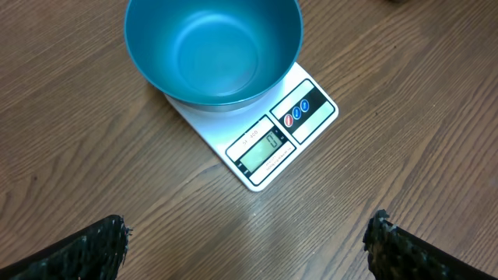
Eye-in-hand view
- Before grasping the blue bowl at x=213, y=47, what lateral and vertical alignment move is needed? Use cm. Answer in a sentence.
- Before approaching the blue bowl, the arm must first move 4.3 centimetres left and 4.0 centimetres up.
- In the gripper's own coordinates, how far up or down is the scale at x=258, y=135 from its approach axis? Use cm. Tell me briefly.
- Move 5.3 centimetres down.
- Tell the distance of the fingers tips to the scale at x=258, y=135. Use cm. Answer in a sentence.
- The gap between the jaw tips and the scale is about 20.6 centimetres.
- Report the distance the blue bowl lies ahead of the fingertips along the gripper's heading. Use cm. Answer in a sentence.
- Looking down the gripper's axis, the fingertips are behind the blue bowl by 24.5 centimetres.
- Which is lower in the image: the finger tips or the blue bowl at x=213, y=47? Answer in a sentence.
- In the image, the finger tips appear lower than the blue bowl at x=213, y=47.
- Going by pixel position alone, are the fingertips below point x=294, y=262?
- No.
